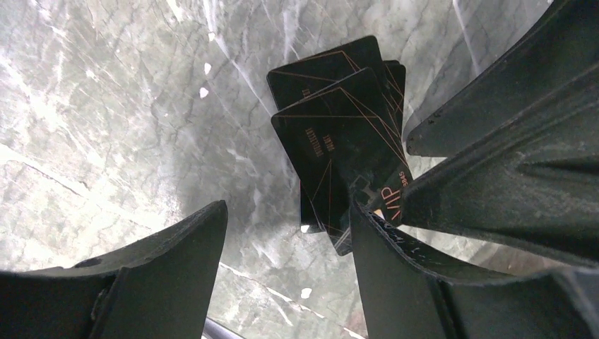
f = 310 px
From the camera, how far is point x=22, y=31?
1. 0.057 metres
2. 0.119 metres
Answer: 2.
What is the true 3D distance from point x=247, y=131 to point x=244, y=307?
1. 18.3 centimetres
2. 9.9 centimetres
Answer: 2.
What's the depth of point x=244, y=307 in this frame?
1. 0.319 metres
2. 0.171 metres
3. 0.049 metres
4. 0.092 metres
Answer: 2.
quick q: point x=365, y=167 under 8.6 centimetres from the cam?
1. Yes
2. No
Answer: 2.
